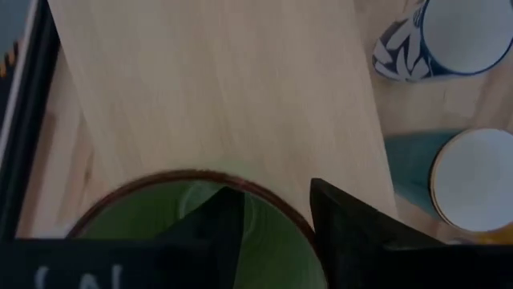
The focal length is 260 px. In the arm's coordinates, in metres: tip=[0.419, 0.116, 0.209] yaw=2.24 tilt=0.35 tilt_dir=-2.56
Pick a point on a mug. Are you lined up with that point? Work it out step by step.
Mug: pixel (447, 42)
Spot straight below the gripper: (271, 176)
Gap right in the image ≈ 0.158 m
Gap up in the image ≈ 0.108 m
Image right, in the arm's axes = (cos(yaw), sin(yaw)) = (cos(2.24), sin(2.24)) = (-0.620, 0.784)
Image up, in the arm's axes = (-sin(yaw), cos(yaw)) = (-0.784, -0.620)
Move = gap right * image right + gap up * image up = 0.158 * (-0.620, 0.784) + 0.108 * (-0.784, -0.620) = (-0.183, 0.057) m
New position = tip + move = (0.419, 0.116) + (-0.183, 0.057) = (0.236, 0.173) m
Distance to move = sqrt((-0.183)^2 + 0.057^2) = 0.192 m
Lined up (within 0.02 m)? 0.192 >= 0.02, so no
